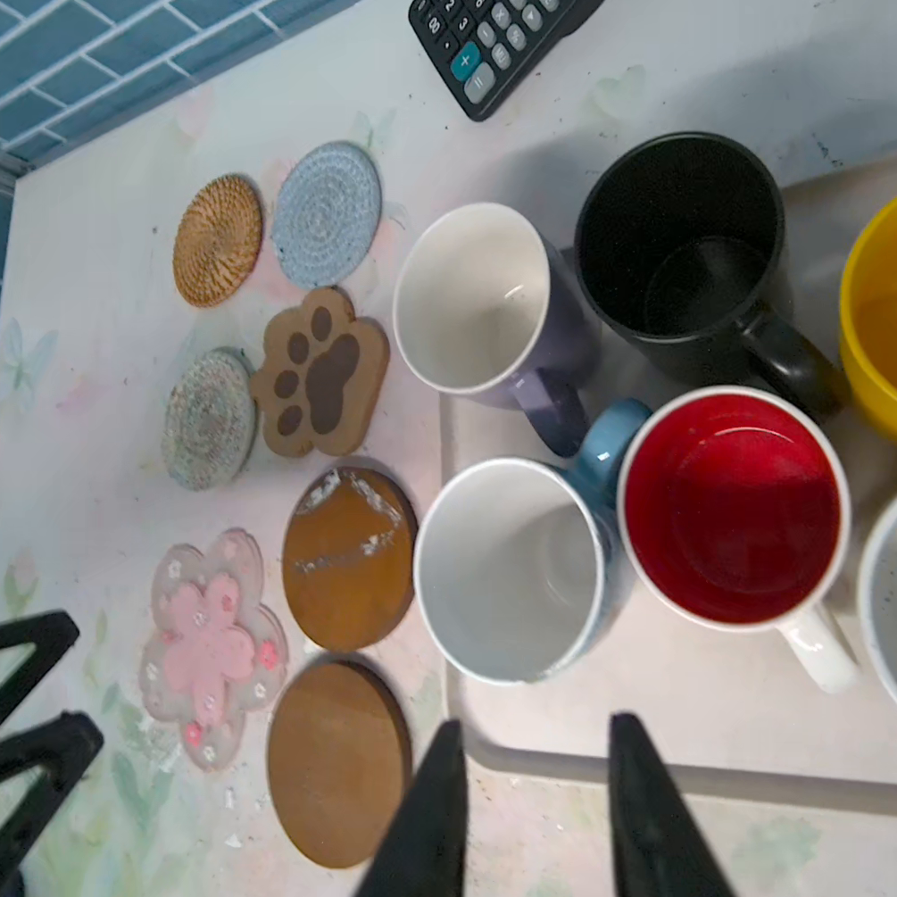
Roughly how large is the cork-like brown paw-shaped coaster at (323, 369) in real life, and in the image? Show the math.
Actual size ~ 11.7 cm
Edges: (298, 456), (340, 291)
Size in the image = sqrt((340 - 298)**2 + (456 - 291)**2) = 170 px
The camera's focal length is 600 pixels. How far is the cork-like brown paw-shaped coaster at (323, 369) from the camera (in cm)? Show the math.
Depth = focal length * actual size / size in the image = 600 * 11.7 / 170 = 41.3 cm
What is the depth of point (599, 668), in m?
0.32
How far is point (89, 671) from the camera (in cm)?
51.2
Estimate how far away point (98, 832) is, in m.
0.48
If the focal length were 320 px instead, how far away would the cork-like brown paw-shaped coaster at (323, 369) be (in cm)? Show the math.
Depth = focal length * actual size / size in the image = 320 * 11.7 / 170 = 22.0 cm
